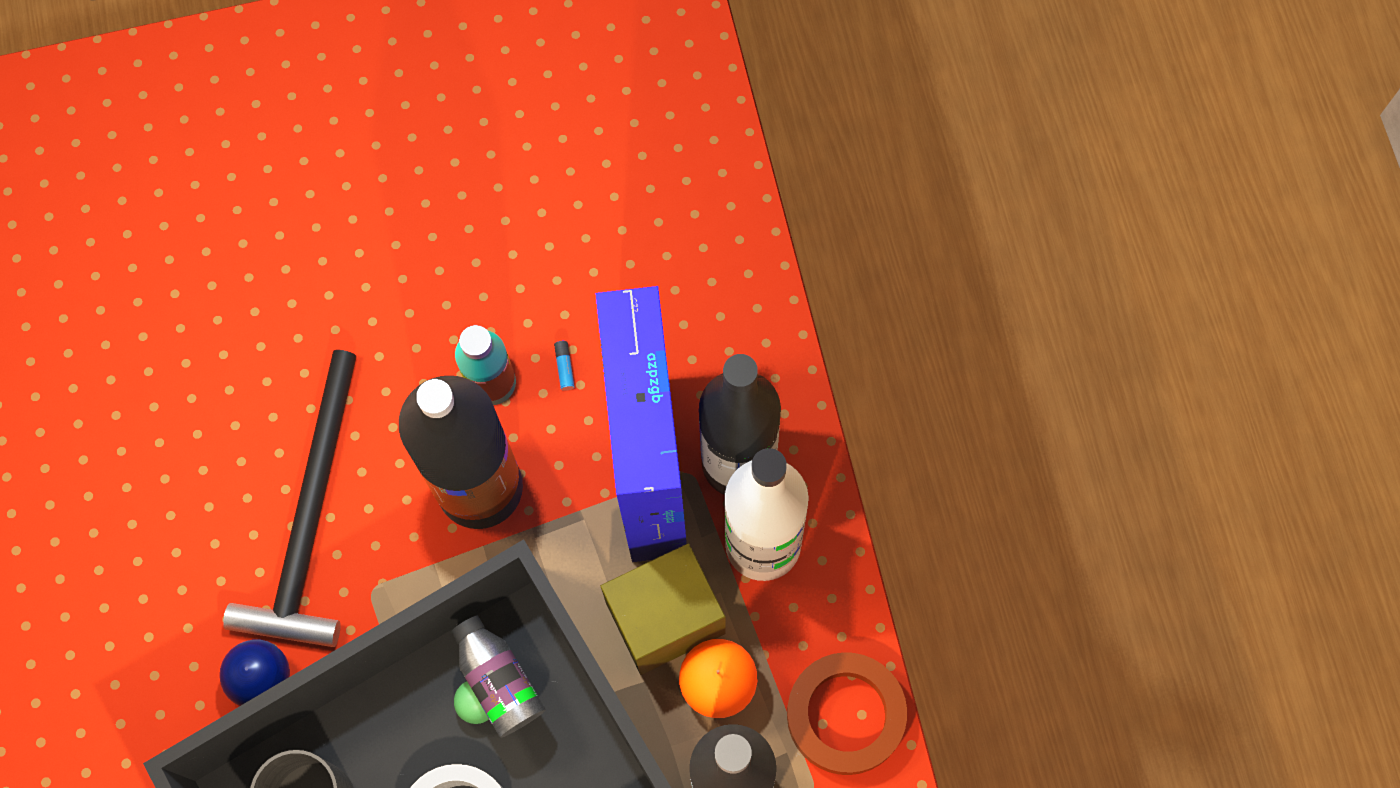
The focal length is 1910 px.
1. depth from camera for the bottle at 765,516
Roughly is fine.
Approximately 1.7 meters
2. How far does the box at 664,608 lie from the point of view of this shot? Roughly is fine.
Approximately 1.8 meters
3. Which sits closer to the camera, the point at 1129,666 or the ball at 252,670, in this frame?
The ball at 252,670
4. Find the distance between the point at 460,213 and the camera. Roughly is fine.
Approximately 2.0 meters
